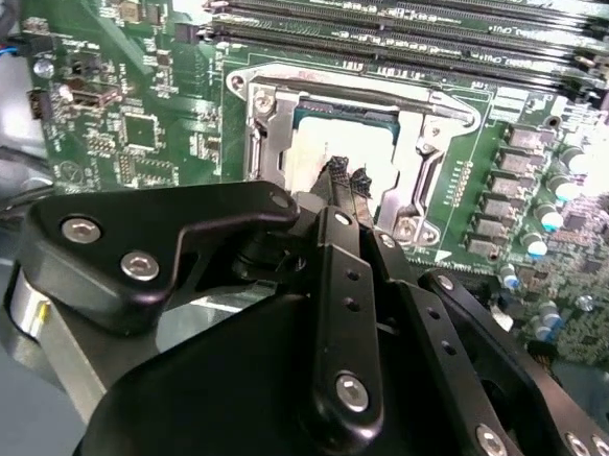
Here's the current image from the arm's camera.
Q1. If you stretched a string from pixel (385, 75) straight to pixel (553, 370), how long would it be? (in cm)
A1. About 17 cm.

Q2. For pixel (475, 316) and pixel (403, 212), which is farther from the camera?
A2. Pixel (403, 212) is farther.

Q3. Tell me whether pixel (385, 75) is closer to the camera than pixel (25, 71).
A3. yes

